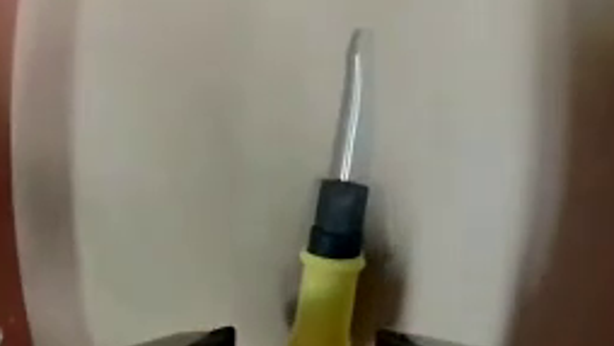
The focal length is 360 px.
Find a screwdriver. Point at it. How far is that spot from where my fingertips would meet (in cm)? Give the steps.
Where the fingertips would meet: pixel (281, 332), depth ≈ 10.7 cm
Screwdriver: pixel (332, 260), depth ≈ 10.8 cm
Ahead = object depth - fingertip depth = 10.8 - 10.7 = 0.1 cm
Right of the fingertips ≈ 1.5 cm
Down from the fingertips ≈ -2.3 cm
Distance = sqrt(ahead^2 + right^2 + down^2) = sqrt(0.1^2 + 1.5^2 + (-2.3)^2) = 2.7 cm
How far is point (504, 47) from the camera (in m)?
0.104
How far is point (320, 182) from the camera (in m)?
0.118
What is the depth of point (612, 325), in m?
0.097
